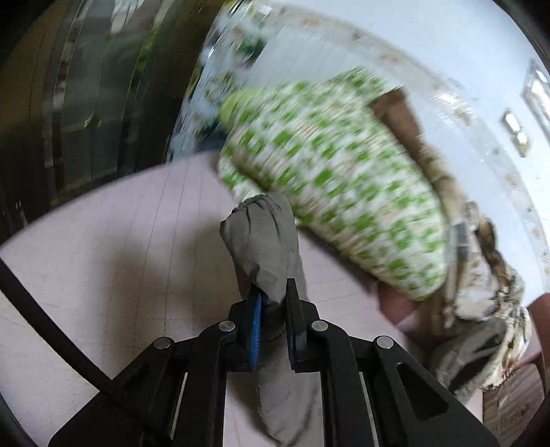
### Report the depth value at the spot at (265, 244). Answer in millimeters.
123 millimetres

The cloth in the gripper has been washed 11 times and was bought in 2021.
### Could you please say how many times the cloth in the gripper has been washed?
The cloth in the gripper has been washed 11 times.

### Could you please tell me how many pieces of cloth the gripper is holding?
The gripper is holding one piece of cloth.

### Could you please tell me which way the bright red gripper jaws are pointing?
The gripper jaws are actually black rather than bright red, and they point up from the bottom of the photo.

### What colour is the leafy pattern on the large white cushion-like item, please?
The leafy pattern is green.

